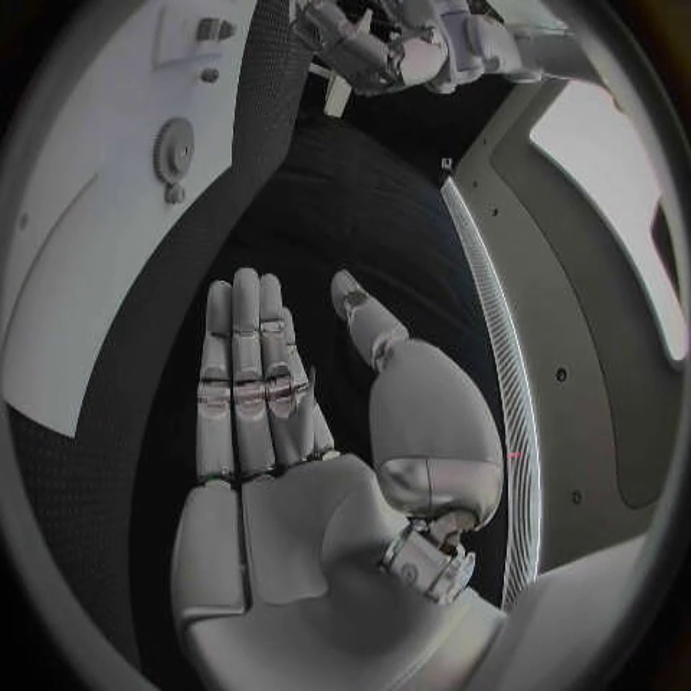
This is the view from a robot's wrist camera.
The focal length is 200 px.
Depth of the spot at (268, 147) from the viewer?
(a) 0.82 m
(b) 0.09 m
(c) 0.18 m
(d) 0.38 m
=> d
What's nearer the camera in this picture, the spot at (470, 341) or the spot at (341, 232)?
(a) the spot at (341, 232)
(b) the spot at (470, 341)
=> a
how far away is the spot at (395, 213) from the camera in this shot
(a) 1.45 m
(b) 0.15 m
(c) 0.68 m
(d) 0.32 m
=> a
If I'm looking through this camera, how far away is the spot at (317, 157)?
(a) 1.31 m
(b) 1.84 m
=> a
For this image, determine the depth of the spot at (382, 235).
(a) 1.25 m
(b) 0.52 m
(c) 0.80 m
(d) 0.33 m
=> a
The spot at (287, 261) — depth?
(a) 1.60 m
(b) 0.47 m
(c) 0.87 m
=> c
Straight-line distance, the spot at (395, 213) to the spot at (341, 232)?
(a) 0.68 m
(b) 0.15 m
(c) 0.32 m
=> a
